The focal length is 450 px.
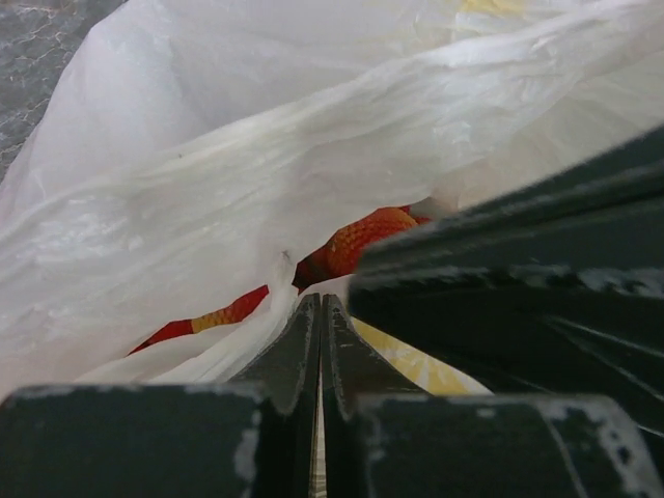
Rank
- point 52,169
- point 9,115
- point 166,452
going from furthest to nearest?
point 9,115, point 52,169, point 166,452

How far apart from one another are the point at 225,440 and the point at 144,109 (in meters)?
0.14

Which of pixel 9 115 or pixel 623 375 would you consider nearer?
pixel 623 375

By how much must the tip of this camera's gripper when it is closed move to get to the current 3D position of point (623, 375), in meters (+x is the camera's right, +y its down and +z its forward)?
(0.044, -0.001, -0.087)

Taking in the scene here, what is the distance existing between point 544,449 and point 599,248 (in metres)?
0.03

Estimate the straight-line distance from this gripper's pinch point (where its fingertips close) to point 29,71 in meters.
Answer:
0.19

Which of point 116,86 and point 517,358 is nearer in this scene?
point 517,358

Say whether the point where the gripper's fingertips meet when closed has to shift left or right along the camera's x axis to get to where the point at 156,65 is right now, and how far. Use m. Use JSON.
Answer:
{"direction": "left", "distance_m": 0.057}

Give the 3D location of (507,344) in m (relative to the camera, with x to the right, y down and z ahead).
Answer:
(0.028, 0.015, 0.071)

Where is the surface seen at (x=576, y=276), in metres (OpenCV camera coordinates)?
(0.029, 0.003, 0.053)

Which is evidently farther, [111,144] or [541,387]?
[111,144]

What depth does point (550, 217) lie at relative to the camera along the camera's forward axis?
6.2cm

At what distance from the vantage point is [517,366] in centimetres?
7.4

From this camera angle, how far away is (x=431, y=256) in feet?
0.24

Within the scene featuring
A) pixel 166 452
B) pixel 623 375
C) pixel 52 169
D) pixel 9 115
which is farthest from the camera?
pixel 9 115

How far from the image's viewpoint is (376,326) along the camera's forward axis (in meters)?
0.09

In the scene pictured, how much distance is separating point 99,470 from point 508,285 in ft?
0.17

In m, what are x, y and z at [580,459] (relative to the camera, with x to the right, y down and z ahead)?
(0.017, 0.014, 0.030)

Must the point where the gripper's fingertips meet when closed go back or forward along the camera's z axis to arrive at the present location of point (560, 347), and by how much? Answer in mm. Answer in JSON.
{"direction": "back", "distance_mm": 85}

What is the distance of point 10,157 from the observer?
0.21 meters

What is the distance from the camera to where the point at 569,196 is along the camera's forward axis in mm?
61

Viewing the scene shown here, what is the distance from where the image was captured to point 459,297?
0.07 metres

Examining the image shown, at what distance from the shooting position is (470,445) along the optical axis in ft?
0.10

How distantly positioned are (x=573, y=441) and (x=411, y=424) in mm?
11

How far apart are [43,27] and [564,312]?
0.27 m

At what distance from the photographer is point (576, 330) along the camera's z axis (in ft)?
0.20
